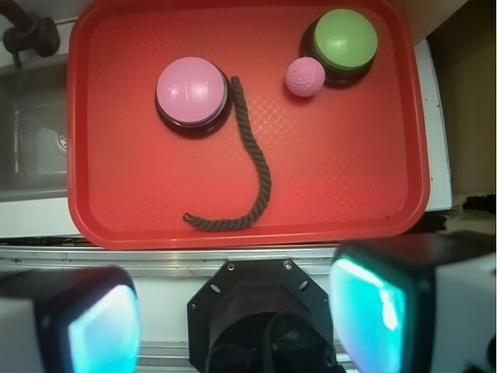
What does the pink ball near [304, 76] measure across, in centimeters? 4.3
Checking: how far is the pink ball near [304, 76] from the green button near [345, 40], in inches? 2.4
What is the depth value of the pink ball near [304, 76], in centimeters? 27.3
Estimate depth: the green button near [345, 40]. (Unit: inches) 10.6
